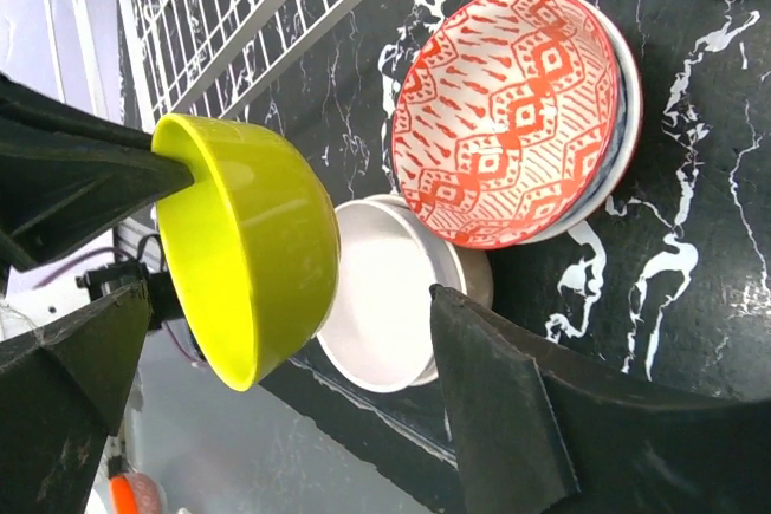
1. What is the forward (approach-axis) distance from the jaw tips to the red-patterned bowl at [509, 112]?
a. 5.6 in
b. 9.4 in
a.
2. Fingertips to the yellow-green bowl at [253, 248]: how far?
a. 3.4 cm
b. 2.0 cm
b.
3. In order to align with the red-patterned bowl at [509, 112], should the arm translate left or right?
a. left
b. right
b.
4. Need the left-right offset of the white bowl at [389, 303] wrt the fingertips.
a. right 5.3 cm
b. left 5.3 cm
a.
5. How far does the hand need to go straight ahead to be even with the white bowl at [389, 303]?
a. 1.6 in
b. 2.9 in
b.
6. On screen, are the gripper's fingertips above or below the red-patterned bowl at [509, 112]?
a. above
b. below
b.
